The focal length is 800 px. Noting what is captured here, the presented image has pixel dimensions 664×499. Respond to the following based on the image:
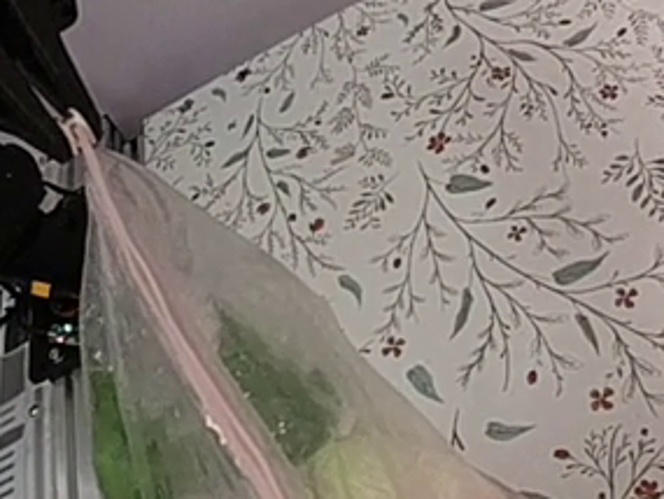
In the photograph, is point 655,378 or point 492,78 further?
point 492,78

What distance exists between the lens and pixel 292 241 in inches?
22.41

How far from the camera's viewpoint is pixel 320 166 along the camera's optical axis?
0.605 metres

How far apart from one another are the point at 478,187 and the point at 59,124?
32.2 cm

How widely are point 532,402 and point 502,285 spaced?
0.266 ft

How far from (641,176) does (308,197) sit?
243mm

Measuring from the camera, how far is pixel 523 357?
1.413ft

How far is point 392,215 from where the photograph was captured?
54.0 centimetres

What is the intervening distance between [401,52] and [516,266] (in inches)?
10.09

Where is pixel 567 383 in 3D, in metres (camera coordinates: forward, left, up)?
(0.408, -0.125, -0.072)

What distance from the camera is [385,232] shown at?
534 millimetres

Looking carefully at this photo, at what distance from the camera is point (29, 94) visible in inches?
10.11

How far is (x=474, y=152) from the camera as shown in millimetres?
540

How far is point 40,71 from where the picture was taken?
0.267m

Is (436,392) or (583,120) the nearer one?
(436,392)

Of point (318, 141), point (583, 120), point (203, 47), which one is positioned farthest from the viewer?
point (203, 47)

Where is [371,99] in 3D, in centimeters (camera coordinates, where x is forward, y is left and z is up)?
(62.5, -3.1, 12.0)

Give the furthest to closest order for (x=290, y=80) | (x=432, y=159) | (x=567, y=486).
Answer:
(x=290, y=80) → (x=432, y=159) → (x=567, y=486)

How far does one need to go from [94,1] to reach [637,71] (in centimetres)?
49.5

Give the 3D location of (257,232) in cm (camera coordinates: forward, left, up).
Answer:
(59.2, 5.6, 1.3)

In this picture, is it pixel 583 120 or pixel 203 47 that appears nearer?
pixel 583 120

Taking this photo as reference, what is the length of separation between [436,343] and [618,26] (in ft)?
0.930

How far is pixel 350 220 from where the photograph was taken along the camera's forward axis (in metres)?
0.555
